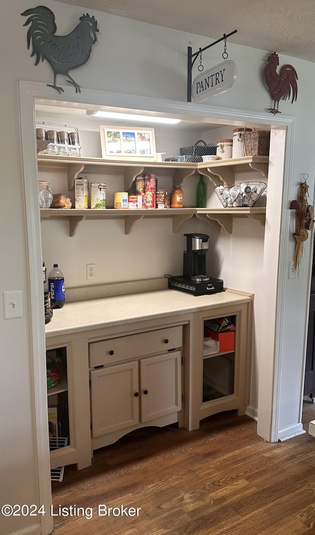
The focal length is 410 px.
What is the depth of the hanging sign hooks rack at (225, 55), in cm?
200.8
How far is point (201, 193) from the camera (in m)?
3.271
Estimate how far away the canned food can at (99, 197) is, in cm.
269.7
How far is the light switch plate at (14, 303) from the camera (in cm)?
174.6
